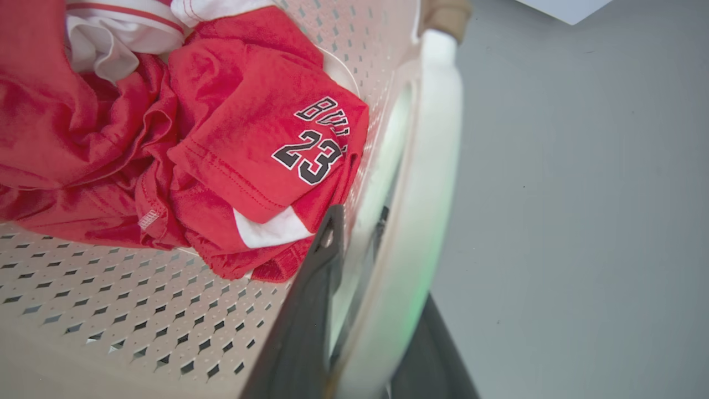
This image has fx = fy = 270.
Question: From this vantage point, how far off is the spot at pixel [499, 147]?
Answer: Close to 41.5cm.

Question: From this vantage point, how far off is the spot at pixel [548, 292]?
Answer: Close to 42.0cm.

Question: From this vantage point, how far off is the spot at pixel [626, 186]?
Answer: Close to 41.3cm.

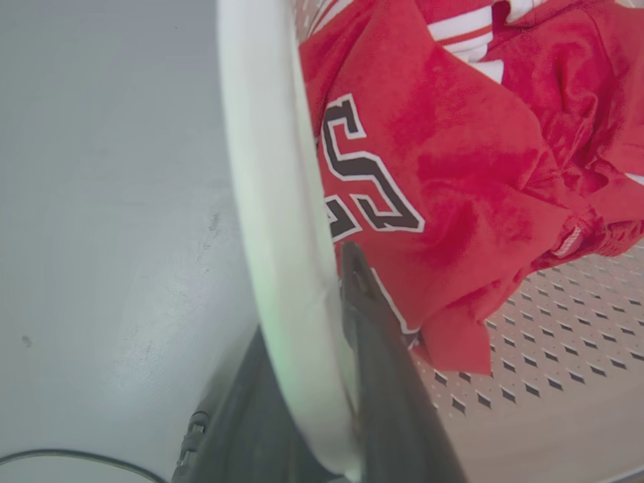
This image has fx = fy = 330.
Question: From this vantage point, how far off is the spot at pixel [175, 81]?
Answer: Close to 37.9cm.

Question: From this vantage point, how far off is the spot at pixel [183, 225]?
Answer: Close to 38.9cm.

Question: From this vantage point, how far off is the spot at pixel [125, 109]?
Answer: Close to 37.9cm.

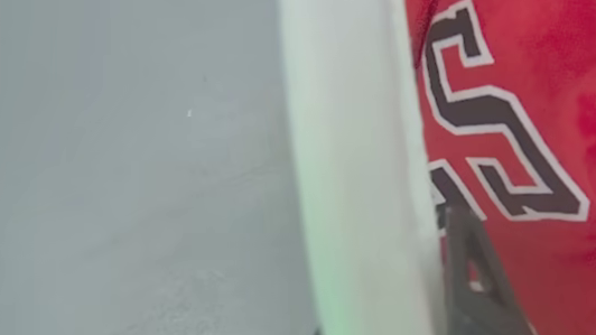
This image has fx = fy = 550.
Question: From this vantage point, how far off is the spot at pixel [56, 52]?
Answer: Close to 25.6cm.

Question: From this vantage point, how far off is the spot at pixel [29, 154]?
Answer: Close to 25.9cm.

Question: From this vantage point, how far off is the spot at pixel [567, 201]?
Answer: Close to 14.2cm.

